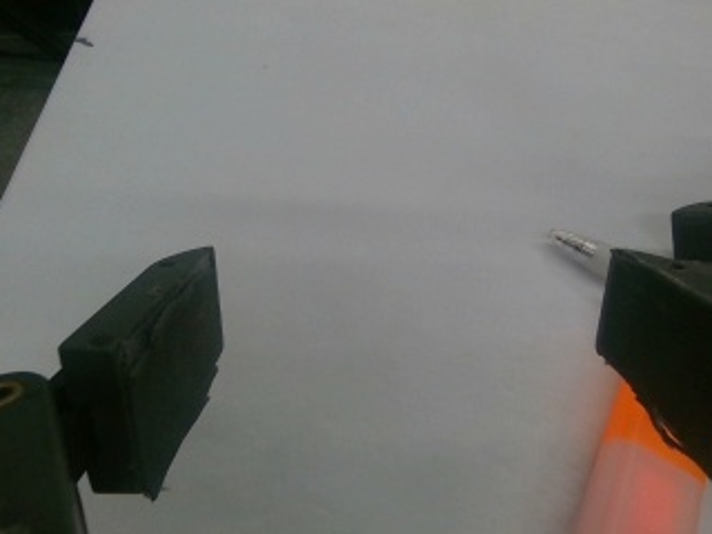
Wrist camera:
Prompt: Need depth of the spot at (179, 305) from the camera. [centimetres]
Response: The depth is 7.8 centimetres.

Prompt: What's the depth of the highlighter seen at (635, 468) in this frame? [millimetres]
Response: Estimated at 119 millimetres.

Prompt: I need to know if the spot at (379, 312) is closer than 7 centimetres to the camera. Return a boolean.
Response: false

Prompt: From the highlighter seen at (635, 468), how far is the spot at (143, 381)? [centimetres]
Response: Roughly 11.8 centimetres.

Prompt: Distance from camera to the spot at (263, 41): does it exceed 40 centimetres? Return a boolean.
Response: false

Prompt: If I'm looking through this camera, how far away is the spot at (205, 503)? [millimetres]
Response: Depth: 116 millimetres.

